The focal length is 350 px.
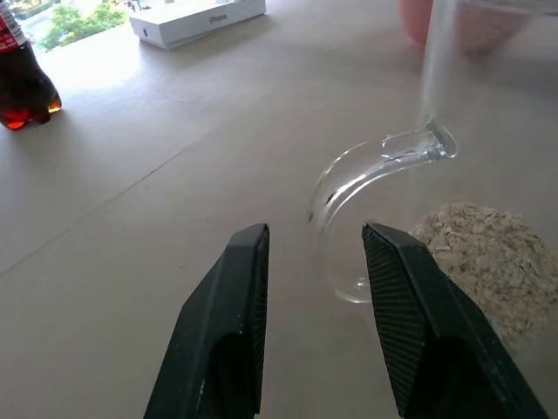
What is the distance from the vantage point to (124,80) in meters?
0.35

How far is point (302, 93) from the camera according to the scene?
0.972 feet

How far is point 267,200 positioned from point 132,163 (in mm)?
108

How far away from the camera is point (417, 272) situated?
0.228 feet

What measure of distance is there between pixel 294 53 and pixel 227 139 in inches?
6.91

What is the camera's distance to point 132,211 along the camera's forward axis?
20.0 centimetres

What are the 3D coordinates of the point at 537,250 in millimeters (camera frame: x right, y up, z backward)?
(76, -14, -105)

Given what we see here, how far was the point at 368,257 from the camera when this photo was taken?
9.0cm

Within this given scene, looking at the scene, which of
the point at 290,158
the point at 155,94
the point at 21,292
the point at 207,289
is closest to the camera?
the point at 207,289

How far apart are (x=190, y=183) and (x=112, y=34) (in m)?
0.39

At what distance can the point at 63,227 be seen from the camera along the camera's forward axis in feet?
0.64

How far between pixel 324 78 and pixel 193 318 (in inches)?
11.51

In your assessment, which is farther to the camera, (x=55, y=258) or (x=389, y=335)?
(x=55, y=258)

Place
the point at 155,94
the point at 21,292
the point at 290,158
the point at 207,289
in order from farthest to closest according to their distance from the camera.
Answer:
1. the point at 155,94
2. the point at 290,158
3. the point at 21,292
4. the point at 207,289

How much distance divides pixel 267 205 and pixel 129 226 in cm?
7.9

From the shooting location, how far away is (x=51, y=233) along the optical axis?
0.19 meters

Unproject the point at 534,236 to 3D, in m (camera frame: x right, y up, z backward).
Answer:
(0.078, -0.010, -0.109)

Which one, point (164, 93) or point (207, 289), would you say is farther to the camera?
point (164, 93)

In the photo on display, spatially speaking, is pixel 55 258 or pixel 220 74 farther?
pixel 220 74

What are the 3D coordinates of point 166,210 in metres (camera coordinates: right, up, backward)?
(-0.072, -0.003, -0.199)

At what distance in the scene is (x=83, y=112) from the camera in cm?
30.4

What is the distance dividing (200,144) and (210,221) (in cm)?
8.4

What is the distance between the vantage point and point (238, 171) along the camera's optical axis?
222 mm
